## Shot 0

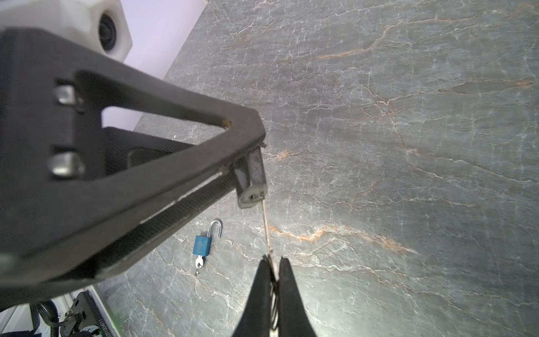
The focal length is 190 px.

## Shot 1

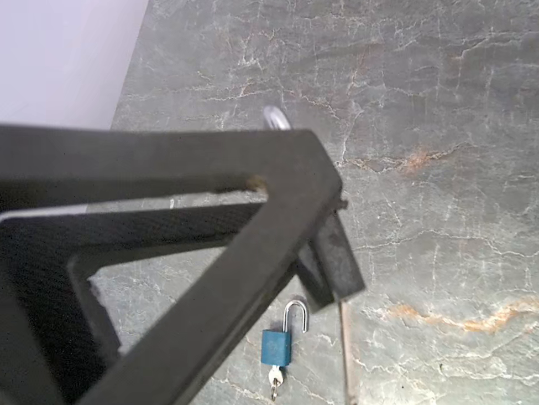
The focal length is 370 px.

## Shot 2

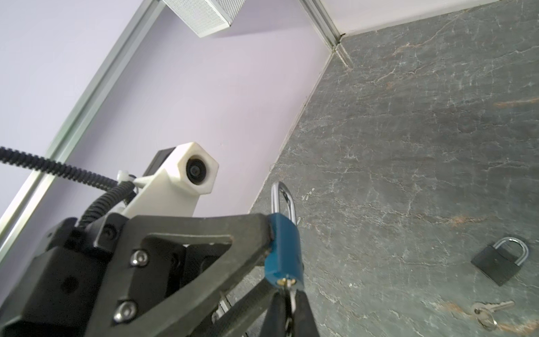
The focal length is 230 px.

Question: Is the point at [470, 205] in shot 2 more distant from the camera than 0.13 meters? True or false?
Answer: true

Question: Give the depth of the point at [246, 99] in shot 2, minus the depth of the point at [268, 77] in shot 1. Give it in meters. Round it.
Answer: 0.23 meters

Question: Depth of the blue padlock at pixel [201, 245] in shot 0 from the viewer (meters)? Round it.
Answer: ~0.28 meters

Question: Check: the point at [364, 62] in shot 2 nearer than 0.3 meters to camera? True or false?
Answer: false

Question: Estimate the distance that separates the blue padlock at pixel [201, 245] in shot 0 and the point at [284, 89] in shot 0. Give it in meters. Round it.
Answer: ~0.27 meters

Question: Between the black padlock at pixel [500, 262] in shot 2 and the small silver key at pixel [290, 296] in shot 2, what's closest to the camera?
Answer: the small silver key

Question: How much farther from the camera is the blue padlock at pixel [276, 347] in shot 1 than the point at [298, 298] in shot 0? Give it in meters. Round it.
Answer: 0.23 meters

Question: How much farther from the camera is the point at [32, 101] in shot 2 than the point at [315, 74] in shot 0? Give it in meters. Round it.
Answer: 0.10 meters

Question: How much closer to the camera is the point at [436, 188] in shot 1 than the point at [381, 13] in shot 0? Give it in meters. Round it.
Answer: 0.06 meters

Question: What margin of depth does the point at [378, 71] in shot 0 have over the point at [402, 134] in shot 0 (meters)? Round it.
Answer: ~0.04 meters

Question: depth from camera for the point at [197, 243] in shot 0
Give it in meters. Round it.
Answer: ~0.28 meters

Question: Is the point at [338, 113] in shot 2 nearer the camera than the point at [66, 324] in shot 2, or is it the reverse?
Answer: the point at [66, 324] in shot 2

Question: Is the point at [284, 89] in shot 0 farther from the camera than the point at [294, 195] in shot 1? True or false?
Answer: true

